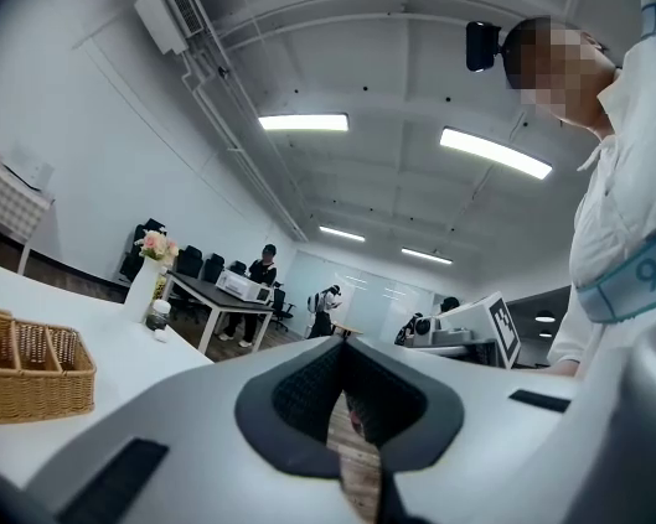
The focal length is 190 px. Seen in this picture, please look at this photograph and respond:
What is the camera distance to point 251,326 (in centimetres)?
261.4

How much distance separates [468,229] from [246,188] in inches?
207.49

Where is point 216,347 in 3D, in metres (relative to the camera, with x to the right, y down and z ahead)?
(-1.530, 1.180, 2.283)

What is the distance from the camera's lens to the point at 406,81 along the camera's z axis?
1.481 m

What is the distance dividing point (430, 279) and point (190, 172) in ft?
19.784

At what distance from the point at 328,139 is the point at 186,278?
3.088 m

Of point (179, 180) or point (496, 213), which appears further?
point (496, 213)

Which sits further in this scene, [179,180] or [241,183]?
[241,183]

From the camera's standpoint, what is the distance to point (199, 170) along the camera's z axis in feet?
8.440

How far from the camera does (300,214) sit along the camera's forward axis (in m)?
5.700

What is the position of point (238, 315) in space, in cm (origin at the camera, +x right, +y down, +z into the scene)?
(-143.3, 86.4, 284.4)

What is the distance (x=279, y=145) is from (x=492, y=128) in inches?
151.40

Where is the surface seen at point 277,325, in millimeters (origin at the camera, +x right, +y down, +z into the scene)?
(-1434, 1782, 5103)

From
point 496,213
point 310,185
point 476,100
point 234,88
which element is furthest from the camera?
point 310,185

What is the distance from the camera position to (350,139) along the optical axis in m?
2.819

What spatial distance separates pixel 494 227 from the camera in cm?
333.0

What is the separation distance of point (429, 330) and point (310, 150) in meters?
4.050

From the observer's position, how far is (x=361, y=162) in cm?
328.9

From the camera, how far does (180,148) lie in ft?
7.017

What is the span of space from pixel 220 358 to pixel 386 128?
12.844ft

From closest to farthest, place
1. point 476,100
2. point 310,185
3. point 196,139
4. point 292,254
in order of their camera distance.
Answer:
point 476,100
point 196,139
point 310,185
point 292,254

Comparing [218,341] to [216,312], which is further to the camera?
[218,341]

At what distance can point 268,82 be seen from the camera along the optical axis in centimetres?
208.4
